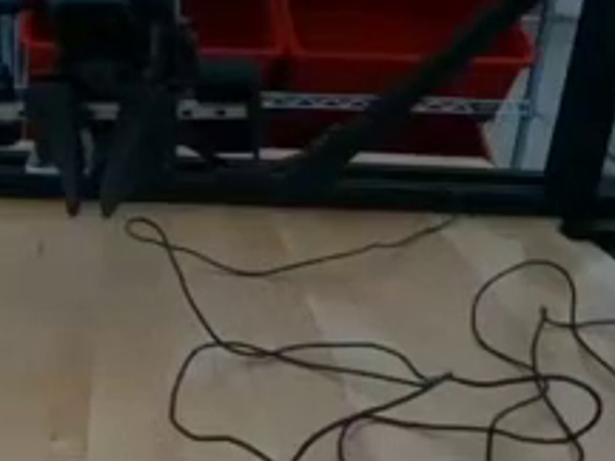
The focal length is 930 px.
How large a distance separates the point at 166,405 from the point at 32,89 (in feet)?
0.694

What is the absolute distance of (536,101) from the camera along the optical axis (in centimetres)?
205.4

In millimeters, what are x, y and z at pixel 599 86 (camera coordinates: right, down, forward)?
(219, -107, 758)

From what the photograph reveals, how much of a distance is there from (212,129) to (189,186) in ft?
0.565

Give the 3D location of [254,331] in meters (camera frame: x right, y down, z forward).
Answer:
(-0.032, 0.060, 0.540)

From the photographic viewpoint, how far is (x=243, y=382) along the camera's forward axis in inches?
18.81

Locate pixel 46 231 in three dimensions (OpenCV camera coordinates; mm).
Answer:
(-191, 1, 662)

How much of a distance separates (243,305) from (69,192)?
0.426 feet

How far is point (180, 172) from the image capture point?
2.498ft

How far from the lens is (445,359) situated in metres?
0.530

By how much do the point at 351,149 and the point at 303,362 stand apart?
0.294 metres

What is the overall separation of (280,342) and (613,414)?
0.589 ft

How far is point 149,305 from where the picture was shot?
56.0 cm

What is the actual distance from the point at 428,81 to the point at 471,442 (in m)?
0.386

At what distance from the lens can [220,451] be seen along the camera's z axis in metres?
0.415

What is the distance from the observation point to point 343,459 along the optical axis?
16.54 inches

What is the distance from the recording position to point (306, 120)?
6.541ft

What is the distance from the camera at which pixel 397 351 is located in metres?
0.536
